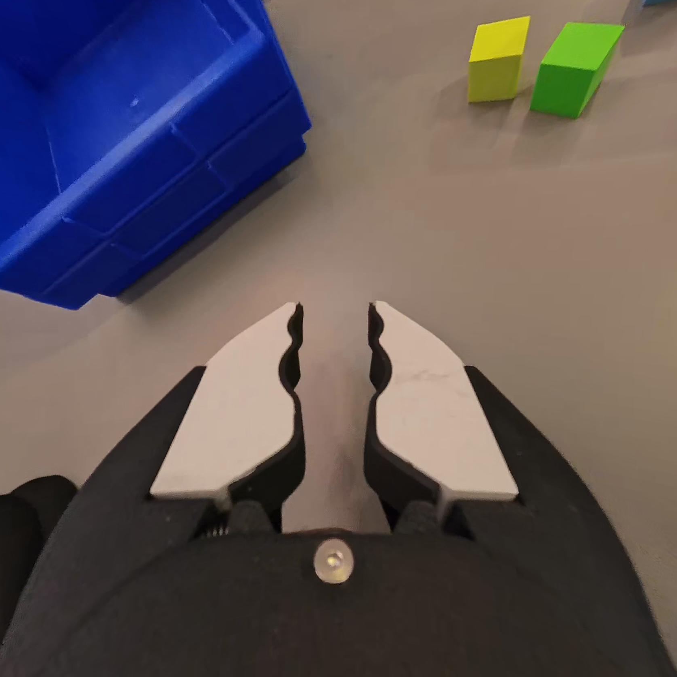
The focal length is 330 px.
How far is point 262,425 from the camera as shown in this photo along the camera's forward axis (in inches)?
2.96

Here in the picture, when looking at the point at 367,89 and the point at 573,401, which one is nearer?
the point at 573,401

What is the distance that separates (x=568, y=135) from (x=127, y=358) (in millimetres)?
305

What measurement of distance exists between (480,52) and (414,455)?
211mm

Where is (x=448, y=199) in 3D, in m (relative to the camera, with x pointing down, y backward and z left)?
(-0.078, -0.183, -0.062)

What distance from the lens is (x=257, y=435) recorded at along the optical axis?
2.87 inches

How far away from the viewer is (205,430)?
74 millimetres

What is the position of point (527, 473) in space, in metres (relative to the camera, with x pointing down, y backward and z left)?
(0.027, -0.066, -0.038)

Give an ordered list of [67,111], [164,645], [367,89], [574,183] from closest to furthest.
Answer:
1. [164,645]
2. [574,183]
3. [367,89]
4. [67,111]

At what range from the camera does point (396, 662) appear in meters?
0.041

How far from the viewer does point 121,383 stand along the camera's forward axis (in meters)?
0.230

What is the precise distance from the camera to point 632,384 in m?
0.135

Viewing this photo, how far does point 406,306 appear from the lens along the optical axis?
0.175 metres

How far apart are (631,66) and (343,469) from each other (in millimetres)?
254

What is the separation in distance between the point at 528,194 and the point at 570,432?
0.118m

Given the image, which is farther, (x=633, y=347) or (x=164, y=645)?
(x=633, y=347)

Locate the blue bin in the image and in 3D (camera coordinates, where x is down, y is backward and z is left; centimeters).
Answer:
[116,121], at (-18.1, -26.9, 18.5)

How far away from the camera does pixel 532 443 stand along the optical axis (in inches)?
2.82
